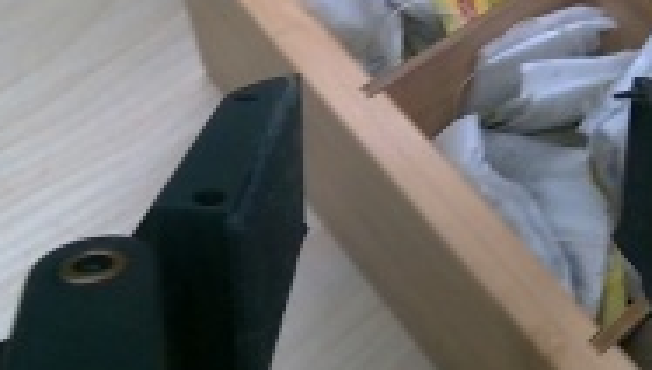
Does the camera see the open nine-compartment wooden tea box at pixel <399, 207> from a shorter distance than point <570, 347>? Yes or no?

no

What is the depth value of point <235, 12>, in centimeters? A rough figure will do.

19cm

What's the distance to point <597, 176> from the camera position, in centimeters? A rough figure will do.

16cm

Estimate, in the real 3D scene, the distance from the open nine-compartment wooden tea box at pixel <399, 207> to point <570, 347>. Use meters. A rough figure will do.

0.05m

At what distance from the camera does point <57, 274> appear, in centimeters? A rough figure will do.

7cm

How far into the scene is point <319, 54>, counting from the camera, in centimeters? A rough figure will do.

17cm

